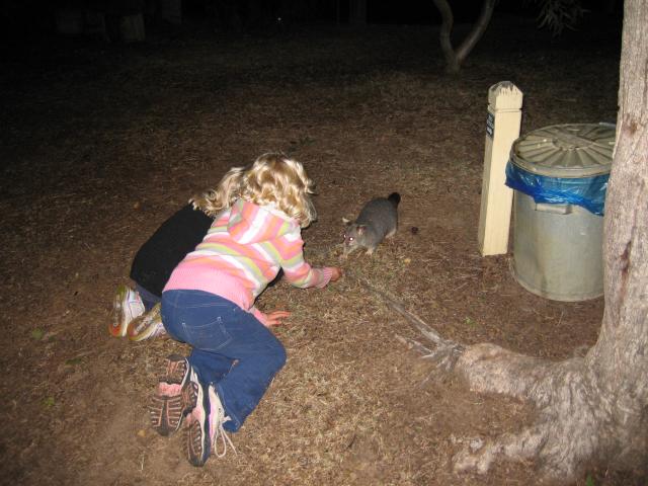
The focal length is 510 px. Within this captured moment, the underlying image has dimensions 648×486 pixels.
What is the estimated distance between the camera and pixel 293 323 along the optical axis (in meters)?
3.96

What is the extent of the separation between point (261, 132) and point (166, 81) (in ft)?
12.9

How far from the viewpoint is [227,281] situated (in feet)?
9.74

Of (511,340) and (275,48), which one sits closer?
(511,340)

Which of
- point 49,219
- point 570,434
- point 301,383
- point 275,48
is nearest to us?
point 570,434

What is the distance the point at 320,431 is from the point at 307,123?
5.73 m

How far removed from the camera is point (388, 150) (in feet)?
22.4

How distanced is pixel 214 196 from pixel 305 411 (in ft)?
5.11

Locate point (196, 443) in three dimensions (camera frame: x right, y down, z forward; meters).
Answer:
(-0.73, 1.16, 2.94)

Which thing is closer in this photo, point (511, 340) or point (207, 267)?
point (207, 267)

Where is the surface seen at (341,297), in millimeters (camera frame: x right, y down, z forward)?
(145, 443, 4180)

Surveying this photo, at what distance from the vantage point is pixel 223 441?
10.0ft

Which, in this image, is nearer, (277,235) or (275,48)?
(277,235)

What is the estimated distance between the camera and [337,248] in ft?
15.9

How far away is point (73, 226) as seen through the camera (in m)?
5.51

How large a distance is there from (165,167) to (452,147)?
3.79 m

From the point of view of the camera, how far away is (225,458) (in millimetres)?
2996

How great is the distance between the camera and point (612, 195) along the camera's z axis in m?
2.42

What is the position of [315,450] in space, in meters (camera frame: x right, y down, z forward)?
(-0.05, 1.21, 2.99)

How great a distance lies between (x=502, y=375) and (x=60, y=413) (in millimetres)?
2852

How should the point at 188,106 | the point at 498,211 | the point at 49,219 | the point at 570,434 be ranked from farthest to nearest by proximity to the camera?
1. the point at 188,106
2. the point at 49,219
3. the point at 498,211
4. the point at 570,434

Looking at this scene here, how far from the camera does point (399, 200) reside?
523 centimetres

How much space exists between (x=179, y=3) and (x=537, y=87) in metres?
12.8
